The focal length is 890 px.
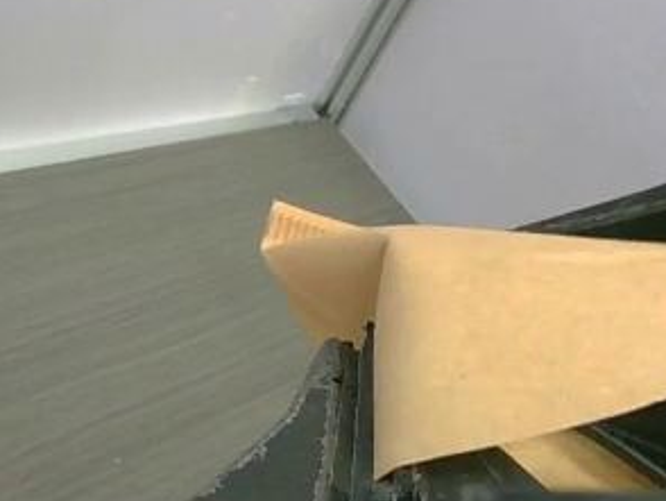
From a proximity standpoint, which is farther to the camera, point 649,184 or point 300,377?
point 649,184

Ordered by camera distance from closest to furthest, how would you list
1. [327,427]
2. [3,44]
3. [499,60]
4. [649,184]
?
[327,427] → [3,44] → [649,184] → [499,60]

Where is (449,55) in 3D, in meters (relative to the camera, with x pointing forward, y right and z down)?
(0.913, 0.121, -0.201)

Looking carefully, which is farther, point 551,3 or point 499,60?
point 499,60

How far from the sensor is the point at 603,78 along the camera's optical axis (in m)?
0.80

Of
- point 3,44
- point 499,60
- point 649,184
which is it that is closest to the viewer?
point 3,44

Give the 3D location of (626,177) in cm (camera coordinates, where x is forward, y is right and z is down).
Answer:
(80.8, 27.3, -6.7)

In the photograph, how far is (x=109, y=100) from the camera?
0.80 meters

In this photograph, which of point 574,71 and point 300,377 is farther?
point 574,71

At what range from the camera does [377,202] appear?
93.7cm

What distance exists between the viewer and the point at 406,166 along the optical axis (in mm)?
983

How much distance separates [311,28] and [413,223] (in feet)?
0.74

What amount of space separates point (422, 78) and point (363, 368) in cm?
84.3

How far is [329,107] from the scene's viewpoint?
1.02 m

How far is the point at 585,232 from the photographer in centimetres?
18.1

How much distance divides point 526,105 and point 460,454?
0.81 metres

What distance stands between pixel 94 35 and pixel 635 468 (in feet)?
2.17

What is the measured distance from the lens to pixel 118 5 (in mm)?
726

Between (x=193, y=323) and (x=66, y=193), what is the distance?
0.16m

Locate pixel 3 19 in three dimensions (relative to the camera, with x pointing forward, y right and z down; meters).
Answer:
(0.666, -0.239, -0.168)

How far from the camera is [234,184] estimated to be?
855 millimetres

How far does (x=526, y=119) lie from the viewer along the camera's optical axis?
2.846ft

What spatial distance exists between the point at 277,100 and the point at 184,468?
1.527 feet
